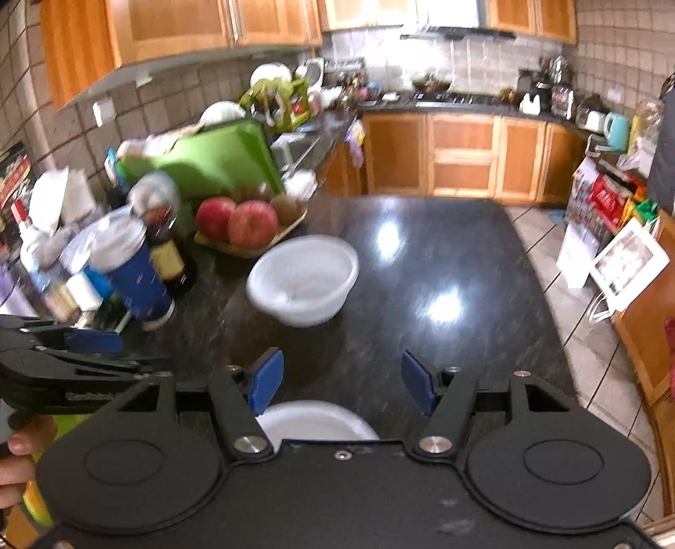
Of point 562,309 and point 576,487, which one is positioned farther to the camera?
point 562,309

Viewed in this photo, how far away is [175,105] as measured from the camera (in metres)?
1.091

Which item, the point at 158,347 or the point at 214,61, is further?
the point at 214,61

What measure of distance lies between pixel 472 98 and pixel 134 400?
2.880m

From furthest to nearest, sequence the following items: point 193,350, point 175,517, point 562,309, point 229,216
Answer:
point 562,309
point 229,216
point 193,350
point 175,517

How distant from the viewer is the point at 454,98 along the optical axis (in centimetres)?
219.5

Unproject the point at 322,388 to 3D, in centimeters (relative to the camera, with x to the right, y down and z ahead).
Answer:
(-2.2, 11.2, 30.5)

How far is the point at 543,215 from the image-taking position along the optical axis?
2.282 m

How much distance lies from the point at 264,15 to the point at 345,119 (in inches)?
36.57

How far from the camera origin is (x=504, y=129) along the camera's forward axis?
2004mm

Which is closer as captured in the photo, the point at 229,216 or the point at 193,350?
the point at 193,350

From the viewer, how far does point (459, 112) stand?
6.630 ft

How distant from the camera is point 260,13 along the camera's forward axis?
3.410ft

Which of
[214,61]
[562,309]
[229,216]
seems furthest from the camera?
[562,309]

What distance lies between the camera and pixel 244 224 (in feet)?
1.490

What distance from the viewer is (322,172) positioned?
126.6 centimetres

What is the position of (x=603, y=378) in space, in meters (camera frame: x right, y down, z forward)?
(1.309, 0.507, 1.131)

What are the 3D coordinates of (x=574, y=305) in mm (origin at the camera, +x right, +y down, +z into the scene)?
(1386, 166, 1521)

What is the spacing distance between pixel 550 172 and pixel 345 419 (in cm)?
275.2

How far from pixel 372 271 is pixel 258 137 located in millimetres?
348

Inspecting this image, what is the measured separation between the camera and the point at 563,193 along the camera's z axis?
7.223 feet

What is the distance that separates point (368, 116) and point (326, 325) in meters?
2.230

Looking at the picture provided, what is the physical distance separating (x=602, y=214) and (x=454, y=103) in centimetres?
136.6
